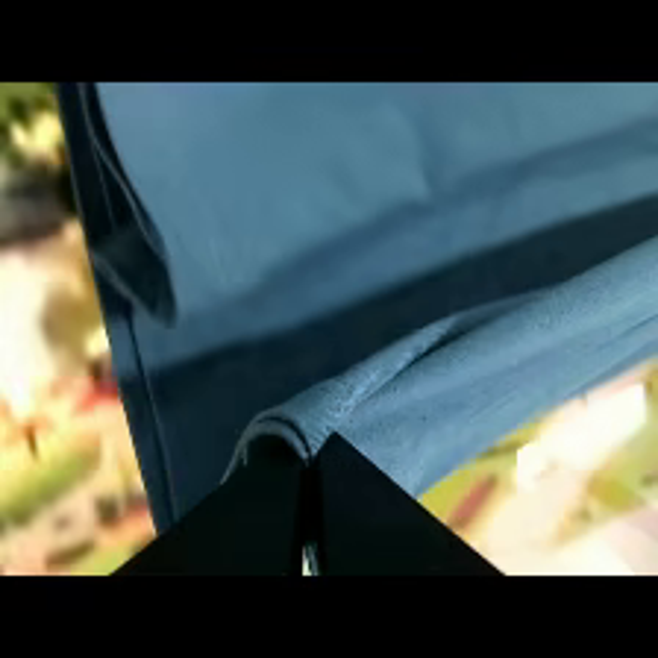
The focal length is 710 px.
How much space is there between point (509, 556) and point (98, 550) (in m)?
0.247

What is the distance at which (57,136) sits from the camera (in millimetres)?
220

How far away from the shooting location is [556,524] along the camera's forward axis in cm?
42.5

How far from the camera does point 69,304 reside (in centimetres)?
23.4

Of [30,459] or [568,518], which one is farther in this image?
[568,518]

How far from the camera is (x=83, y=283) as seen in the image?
0.235 meters

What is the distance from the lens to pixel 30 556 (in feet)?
0.813

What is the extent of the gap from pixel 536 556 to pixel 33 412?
0.312 metres

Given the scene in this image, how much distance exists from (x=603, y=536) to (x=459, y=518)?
0.465 ft

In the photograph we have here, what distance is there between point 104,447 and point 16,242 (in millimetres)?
79

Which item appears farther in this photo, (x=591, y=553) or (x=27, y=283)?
(x=591, y=553)

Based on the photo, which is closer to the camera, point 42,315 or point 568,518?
point 42,315

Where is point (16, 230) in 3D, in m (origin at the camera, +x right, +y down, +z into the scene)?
(-0.091, -0.034, 0.220)

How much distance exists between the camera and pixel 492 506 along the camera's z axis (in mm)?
387

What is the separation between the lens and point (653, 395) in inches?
17.34

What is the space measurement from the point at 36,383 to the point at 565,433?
0.297 meters

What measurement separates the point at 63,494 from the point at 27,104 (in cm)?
13.1

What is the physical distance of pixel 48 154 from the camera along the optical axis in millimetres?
220

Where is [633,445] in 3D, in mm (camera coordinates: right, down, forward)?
(207, 67, 448)

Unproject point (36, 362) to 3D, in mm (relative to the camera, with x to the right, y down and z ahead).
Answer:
(-89, 7, 233)

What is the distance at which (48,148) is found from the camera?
0.219 m
